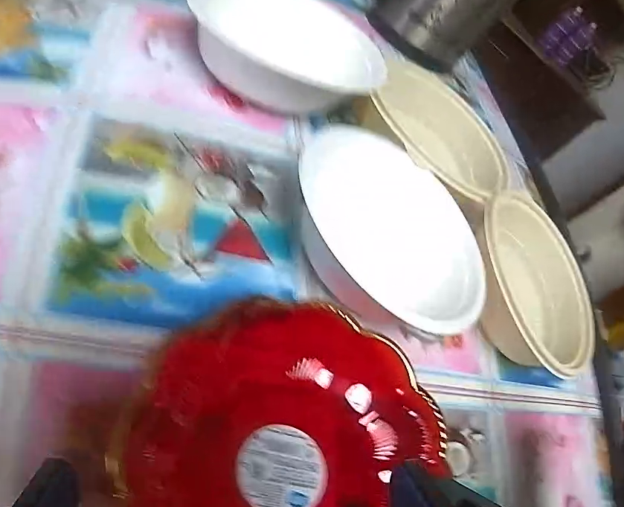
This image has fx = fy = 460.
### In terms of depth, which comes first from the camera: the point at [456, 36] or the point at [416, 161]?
The point at [416, 161].

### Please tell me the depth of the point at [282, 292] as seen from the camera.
23.5 cm.

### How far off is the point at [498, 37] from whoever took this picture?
125.3 cm.

